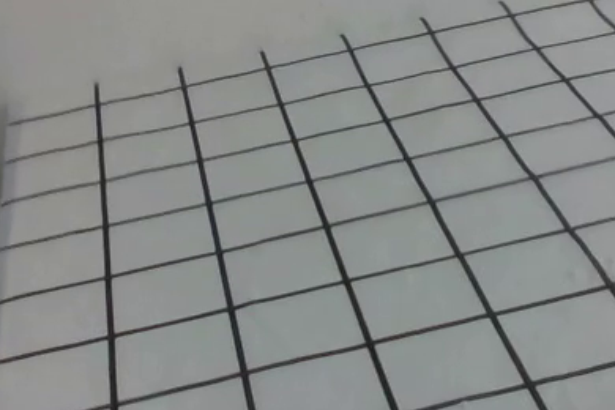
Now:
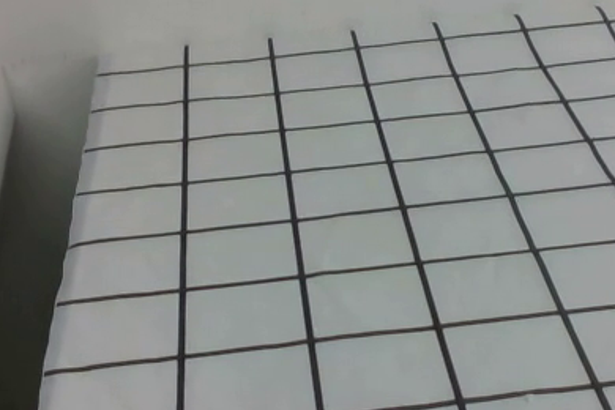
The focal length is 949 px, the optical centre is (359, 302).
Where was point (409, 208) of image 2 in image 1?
[332, 227]
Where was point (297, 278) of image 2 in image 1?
[226, 310]
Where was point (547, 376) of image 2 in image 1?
[481, 380]
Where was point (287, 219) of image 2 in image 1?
[212, 252]
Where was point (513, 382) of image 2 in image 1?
[447, 390]
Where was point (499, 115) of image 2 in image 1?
[413, 121]
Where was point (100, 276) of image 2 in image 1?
[25, 332]
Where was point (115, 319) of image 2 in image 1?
[44, 373]
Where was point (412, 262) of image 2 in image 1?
[339, 281]
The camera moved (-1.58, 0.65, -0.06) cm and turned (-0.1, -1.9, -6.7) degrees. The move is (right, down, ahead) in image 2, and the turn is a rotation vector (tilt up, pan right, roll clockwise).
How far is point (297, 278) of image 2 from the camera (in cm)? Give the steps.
Match in image 1: (226, 310)
Lens distortion: small
Without the rotation = (226, 310) rotated by (0.1, 1.9, 6.7) degrees = (258, 295)
Shift in x = 258 - 297 = -39 px
Pixels from centre = 258 - 359 = -101 px
Depth = (focal length * move right - pixels from centre * move ahead) / shift = (949 * (-1.58) - (-101) * (-0.06)) / (-39) = (-1499.42 - 6.06) / (-39) = -1505.48 / (-39) = 38.6 cm
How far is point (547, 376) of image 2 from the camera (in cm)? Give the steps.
Match in image 1: (481, 380)
Lens distortion: small
Without the rotation = (481, 380) rotated by (0.1, 1.9, 6.7) degrees = (503, 394)
Shift in x = 503 - 547 = -44 px
Pixels from centre = 503 - 359 = 144 px
Depth = (focal length * move right - pixels from centre * move ahead) / shift = (949 * (-1.58) - 144 * (-0.06)) / (-44) = (-1499.42 - (-8.64)) / (-44) = -1490.78 / (-44) = 33.9 cm
